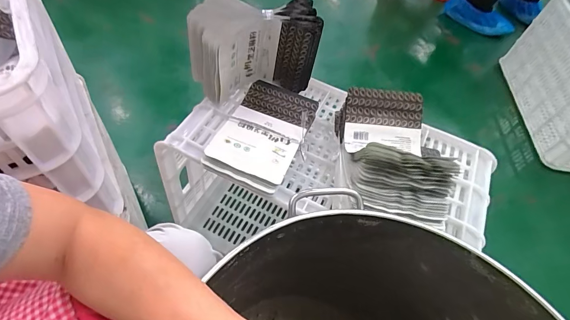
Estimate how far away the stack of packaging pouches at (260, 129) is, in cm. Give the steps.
Edges: (284, 88), (237, 179)
Actual size: about 18.6 cm
Size in the image = sqrt((284 - 237)^2 + (179 - 88)^2) = 102 px
Focal length: about 330 px
Depth = focal length * actual size / size in the image = 330 * 18.6 / 102 = 60.2 cm
